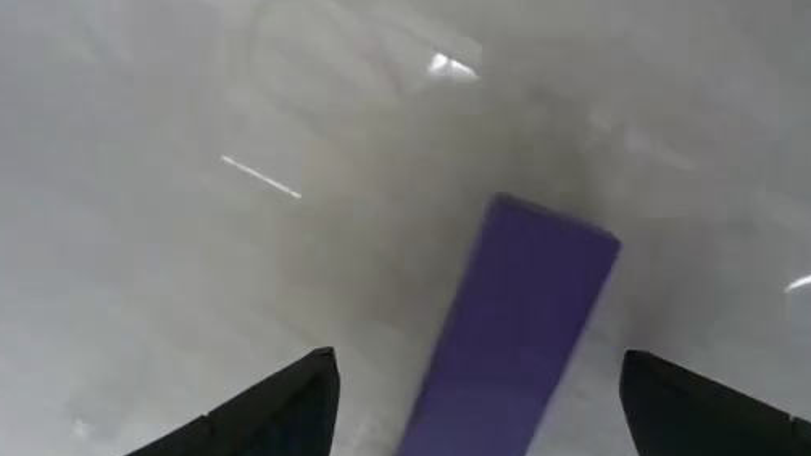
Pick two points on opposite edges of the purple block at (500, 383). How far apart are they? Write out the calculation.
True size ≈ 2.5 cm
Edge pixels: (431, 358), (549, 402)
Size in pixels = √((549 − 431)² + (402 − 358)²) = 126 px
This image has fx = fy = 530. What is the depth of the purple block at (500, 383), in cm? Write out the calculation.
Depth = focal length × true size / size in pixels = 530 × 2.5 / 126 = 10.5 cm
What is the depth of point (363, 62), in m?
0.107
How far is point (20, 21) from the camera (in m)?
0.115
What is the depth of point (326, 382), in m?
0.097
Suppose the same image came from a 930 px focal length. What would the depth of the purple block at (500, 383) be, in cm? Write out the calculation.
Depth = focal length × true size / size in pixels = 930 × 2.5 / 126 = 18.5 cm
